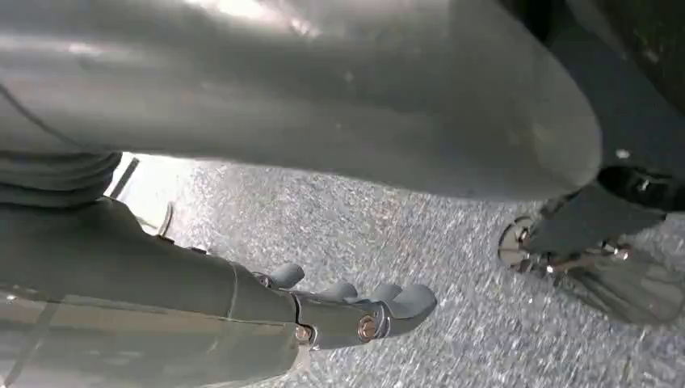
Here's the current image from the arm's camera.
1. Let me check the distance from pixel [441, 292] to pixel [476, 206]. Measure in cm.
15.7 centimeters
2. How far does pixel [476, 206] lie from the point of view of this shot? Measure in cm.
59.8 centimeters
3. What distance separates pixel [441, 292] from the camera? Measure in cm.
57.5 centimeters
